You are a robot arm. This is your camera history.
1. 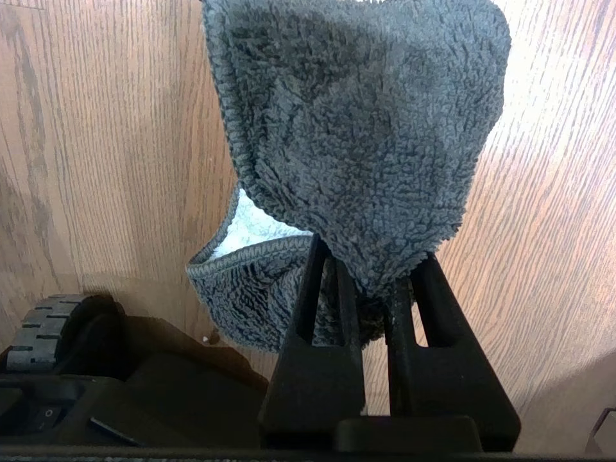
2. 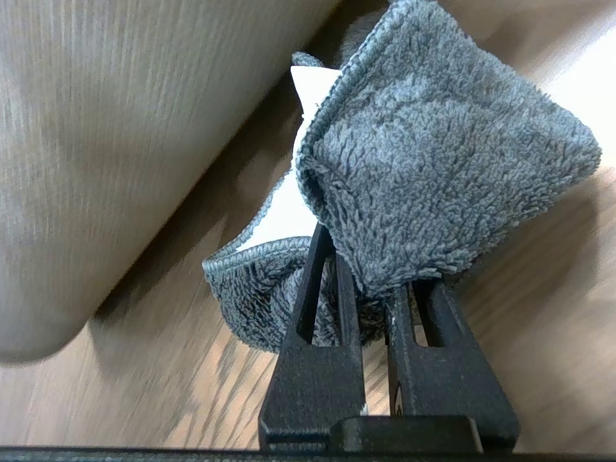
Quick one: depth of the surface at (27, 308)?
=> The camera is 11.3in from the surface at (27, 308).
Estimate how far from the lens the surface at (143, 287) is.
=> Its depth is about 14.4in.
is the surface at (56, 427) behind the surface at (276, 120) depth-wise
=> Yep.
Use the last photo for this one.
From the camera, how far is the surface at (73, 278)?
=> Approximately 10.9in.
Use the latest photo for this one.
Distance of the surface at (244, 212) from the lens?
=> About 10.6in from the camera.
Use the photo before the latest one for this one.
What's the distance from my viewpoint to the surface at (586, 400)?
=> Around 20.3in.
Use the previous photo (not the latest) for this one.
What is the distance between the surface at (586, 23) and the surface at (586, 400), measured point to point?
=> About 17.9in apart.
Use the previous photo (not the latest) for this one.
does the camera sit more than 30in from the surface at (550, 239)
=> Nope.
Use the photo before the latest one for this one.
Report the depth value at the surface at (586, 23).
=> About 14.1in.
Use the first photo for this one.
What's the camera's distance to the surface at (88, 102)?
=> 16.7in from the camera.
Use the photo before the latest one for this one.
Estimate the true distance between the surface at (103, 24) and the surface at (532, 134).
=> Just about 16.7in.
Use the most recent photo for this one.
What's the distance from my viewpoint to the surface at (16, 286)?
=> 10.5in, roughly.
